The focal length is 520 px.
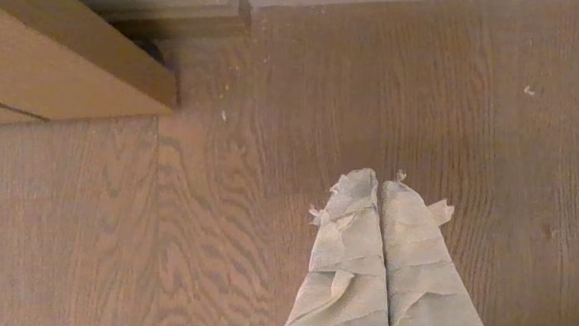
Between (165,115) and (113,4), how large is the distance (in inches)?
4.98

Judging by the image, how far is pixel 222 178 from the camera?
1.950ft

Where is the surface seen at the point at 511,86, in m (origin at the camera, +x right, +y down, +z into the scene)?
(0.246, -0.084, 0.562)

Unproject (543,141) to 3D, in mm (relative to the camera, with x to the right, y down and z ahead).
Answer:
(280, -24, 551)

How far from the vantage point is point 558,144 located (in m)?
0.55

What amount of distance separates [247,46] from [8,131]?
0.30 meters

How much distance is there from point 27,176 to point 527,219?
22.73 inches

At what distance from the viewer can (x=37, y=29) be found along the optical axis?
0.35 meters

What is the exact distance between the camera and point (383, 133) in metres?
0.58

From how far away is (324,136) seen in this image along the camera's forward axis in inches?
23.01

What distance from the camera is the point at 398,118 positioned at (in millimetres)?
575

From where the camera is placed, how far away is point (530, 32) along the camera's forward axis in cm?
56.6

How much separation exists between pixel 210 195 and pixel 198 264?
0.262ft

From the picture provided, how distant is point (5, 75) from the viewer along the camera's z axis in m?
0.44

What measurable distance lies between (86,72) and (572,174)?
0.49 meters

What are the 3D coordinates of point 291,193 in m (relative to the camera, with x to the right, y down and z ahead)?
(0.003, 0.035, 0.582)

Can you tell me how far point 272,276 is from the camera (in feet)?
1.88
